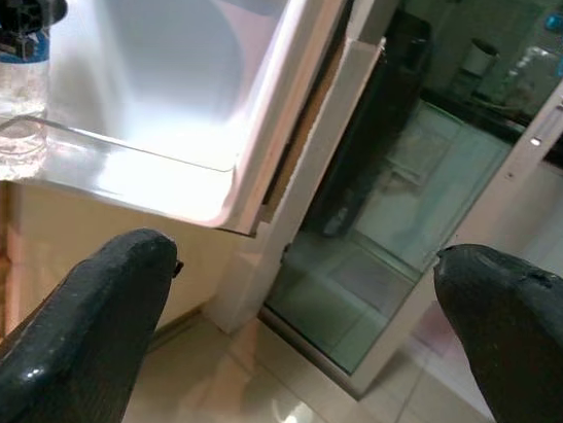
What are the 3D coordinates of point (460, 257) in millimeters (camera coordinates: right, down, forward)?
(39, 10, 93)

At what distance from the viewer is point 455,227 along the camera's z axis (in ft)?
2.959

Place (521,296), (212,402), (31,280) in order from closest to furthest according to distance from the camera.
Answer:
(521,296) → (31,280) → (212,402)

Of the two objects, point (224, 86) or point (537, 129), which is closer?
point (224, 86)

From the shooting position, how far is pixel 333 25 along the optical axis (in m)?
0.327

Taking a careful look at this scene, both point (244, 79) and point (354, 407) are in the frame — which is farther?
point (354, 407)

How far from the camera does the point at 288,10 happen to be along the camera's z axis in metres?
0.299

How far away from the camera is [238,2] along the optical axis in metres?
0.330

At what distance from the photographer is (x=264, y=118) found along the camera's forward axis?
325 mm

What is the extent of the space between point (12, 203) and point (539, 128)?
0.871m

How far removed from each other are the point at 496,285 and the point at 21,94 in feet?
1.014

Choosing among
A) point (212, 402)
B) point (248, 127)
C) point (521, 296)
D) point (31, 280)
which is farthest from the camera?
point (212, 402)

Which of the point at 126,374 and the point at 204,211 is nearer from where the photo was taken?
the point at 126,374

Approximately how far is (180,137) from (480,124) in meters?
0.735

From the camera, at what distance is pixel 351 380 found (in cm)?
109.8

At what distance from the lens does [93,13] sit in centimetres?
32.4

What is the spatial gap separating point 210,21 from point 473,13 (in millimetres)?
744

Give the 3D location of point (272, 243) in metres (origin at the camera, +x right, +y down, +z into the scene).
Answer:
(-0.024, 0.077, 1.005)

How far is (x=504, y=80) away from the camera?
85.1cm

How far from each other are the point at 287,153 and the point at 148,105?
0.133 m

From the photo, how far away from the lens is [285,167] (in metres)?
0.405

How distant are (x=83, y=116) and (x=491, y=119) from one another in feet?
2.654

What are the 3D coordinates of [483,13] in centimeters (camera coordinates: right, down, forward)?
(41.3, -40.5, 86.2)
